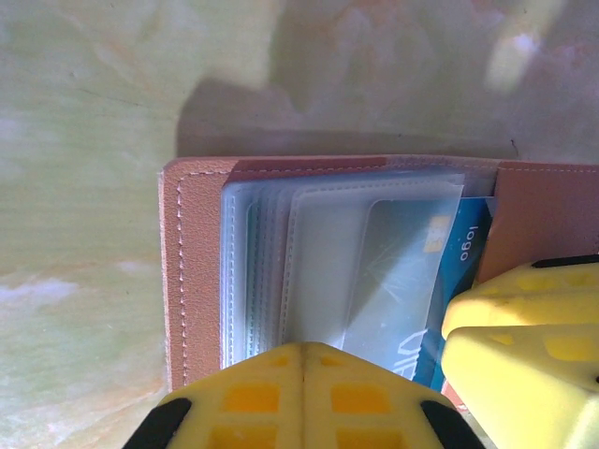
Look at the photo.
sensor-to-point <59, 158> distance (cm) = 6.8
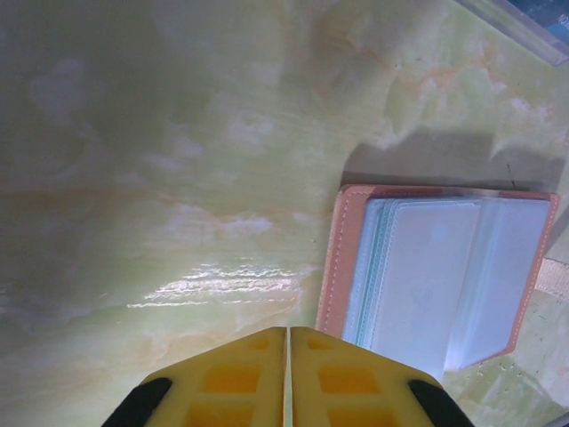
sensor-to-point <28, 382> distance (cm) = 9.7
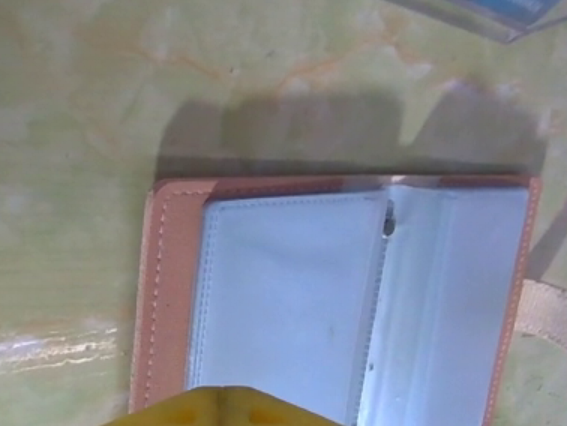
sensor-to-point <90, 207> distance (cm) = 12.5
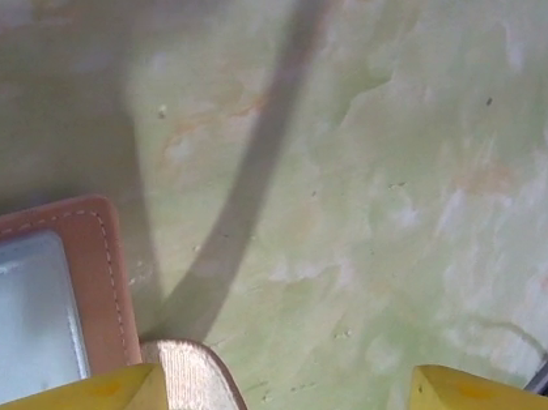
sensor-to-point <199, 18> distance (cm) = 11.5
